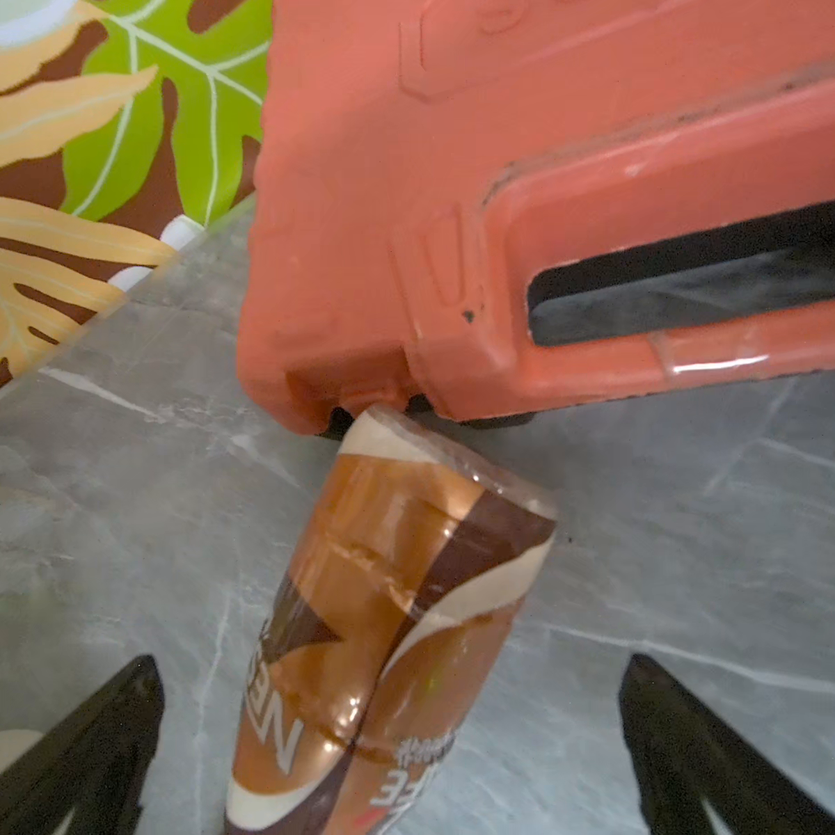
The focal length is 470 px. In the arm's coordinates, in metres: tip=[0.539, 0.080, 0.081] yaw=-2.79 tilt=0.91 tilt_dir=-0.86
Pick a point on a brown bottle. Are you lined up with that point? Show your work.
Brown bottle: at (391, 635)
Where the gripper would land if lowered straight down: (391, 679)
Offset right in the picture ≈ 0.001 m
Offset up in the picture ≈ 0.007 m
Picture right, in the arm's axes = (cos(yaw), sin(yaw)) = (cos(-2.79), sin(-2.79)) = (-0.939, -0.344)
Picture up, in the arm's axes = (-sin(yaw), cos(yaw)) = (0.344, -0.939)
Move = offset right × picture right + offset up × picture up = 0.001 × (-0.939, -0.344) + 0.007 × (0.344, -0.939) = (0.001, -0.007) m
New position = tip + move = (0.539, 0.080) + (0.001, -0.007) = (0.540, 0.073) m
Length of the move = √(0.001² + (-0.007)²) = 0.007 m
Lined up (within 0.02 m)? 0.007 < 0.02, so yes
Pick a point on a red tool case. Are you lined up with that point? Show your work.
Red tool case: at (622, 181)
Where the gripper would land if lowered straight down: (391, 679)
Offset right in the picture ≈ 0.062 m
Offset up in the picture ≈ 0.102 m
Picture right, in the arm's axes = (cos(yaw), sin(yaw)) = (cos(-2.79), sin(-2.79)) = (-0.939, -0.344)
Picture up, in the arm's axes = (-sin(yaw), cos(yaw)) = (0.344, -0.939)
Move = offset right × picture right + offset up × picture up = 0.062 × (-0.939, -0.344) + 0.102 × (0.344, -0.939) = (-0.023, -0.117) m
New position = tip + move = (0.539, 0.080) + (-0.023, -0.117) = (0.516, -0.037) m
Length of the move = √((-0.023)² + (-0.117)²) = 0.119 m
Lined up (within 0.02 m)? 0.119 ≥ 0.02, so no
